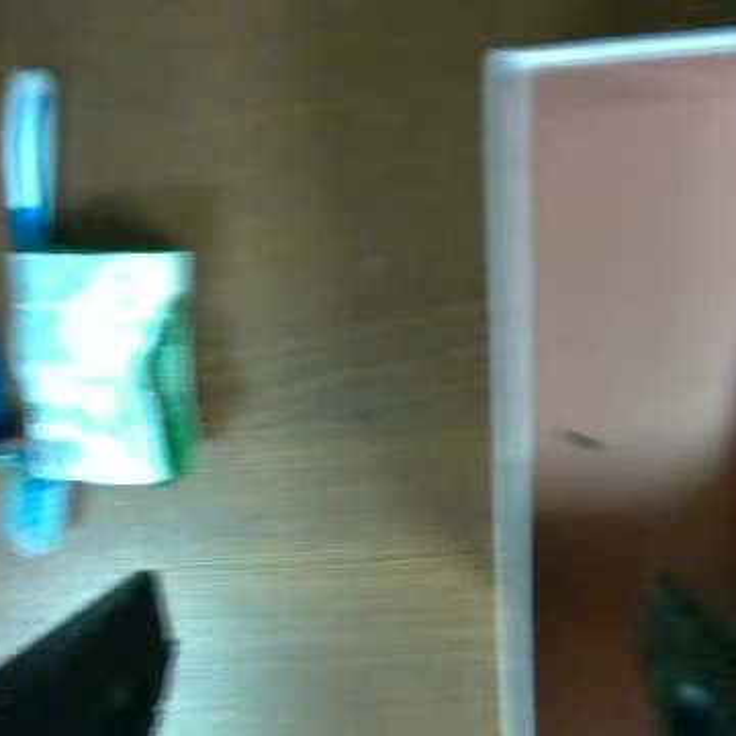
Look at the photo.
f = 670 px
Q1. Suppose you stand behind the camera facing the same way. Which shoulder, left or right, is the crinkled green-and-white packet at (103, 315) closer to?
[a] left
[b] right
A1. a

Q2. In a 180-degree rotated copy of this photo, is the gripper to the left of the crinkled green-and-white packet at (103, 315)?
[a] yes
[b] no
A2. a

